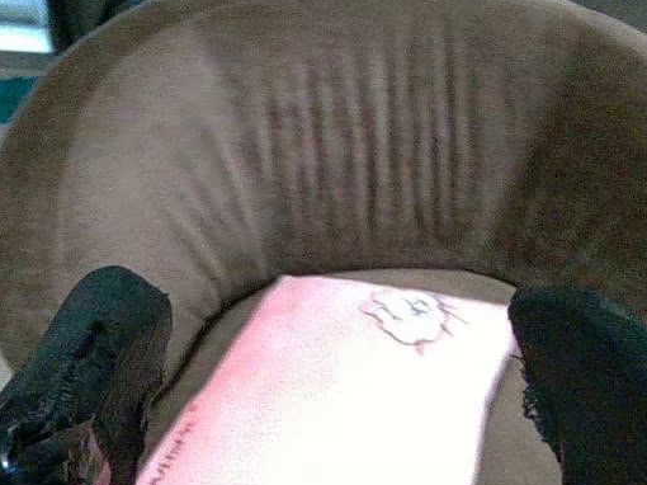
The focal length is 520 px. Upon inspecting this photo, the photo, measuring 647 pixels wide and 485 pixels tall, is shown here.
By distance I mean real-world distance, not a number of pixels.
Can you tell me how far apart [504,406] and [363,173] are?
31.9cm

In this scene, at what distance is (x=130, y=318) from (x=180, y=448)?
1.178 feet

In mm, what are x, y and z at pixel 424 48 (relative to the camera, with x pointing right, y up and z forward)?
(123, 235, 636)

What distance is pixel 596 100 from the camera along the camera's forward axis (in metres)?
0.62

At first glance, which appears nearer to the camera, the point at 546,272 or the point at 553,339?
the point at 553,339

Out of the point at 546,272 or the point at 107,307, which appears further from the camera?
the point at 546,272

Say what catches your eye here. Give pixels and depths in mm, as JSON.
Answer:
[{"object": "pillow", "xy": [327, 464], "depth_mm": 360}]

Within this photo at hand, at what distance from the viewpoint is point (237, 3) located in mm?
594

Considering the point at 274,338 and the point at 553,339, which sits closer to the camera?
the point at 553,339

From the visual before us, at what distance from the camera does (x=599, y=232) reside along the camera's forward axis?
0.63 metres

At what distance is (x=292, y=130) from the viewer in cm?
62.0

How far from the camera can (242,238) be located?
631mm

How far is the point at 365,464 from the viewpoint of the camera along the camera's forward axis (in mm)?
362

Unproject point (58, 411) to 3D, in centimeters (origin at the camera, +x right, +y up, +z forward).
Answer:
(-3.3, -2.1, 6.2)

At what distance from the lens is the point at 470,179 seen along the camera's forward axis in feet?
2.23

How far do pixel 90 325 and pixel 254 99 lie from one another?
1.818 ft

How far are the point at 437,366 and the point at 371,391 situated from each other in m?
0.06

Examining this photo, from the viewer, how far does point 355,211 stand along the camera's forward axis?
2.224ft
